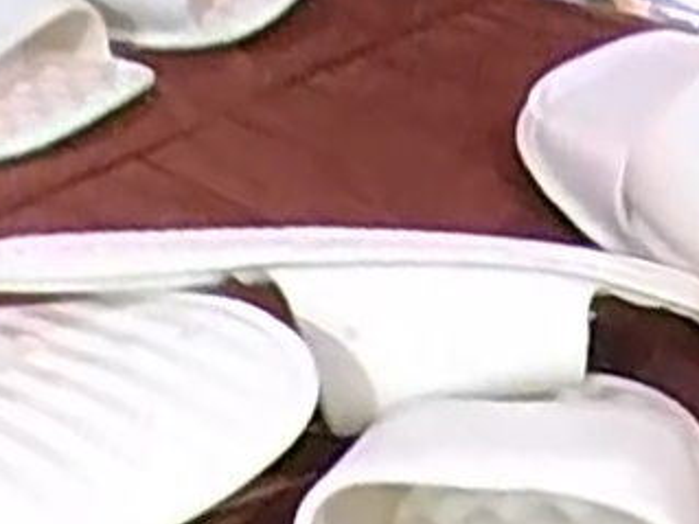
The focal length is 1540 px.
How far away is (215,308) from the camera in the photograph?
0.428m

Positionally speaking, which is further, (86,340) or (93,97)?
(93,97)

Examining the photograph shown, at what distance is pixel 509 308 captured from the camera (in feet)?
1.381

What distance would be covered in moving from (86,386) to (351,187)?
0.785ft

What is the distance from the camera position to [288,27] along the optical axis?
773mm

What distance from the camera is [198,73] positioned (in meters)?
0.751

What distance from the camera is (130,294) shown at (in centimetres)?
45.7

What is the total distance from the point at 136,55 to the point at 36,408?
0.382 m

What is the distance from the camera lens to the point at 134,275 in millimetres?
462

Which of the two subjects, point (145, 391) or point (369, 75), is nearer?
point (145, 391)

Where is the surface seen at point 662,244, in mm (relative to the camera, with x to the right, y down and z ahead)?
(105, -6, 513)

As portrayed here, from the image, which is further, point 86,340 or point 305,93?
point 305,93

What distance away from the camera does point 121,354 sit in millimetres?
430

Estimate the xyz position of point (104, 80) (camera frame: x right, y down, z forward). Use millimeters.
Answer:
(-113, -84, 735)

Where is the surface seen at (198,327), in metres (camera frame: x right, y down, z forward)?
(-0.041, 0.018, 0.423)

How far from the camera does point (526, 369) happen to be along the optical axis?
0.428 meters

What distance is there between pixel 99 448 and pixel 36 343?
8.4 cm

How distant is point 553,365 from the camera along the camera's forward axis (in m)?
0.426

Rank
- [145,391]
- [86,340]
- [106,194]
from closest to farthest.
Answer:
[145,391] < [86,340] < [106,194]

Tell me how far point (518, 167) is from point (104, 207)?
0.175 metres

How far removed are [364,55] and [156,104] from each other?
0.100m

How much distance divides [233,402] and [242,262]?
0.062 meters

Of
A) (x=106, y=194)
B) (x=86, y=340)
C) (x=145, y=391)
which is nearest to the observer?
(x=145, y=391)
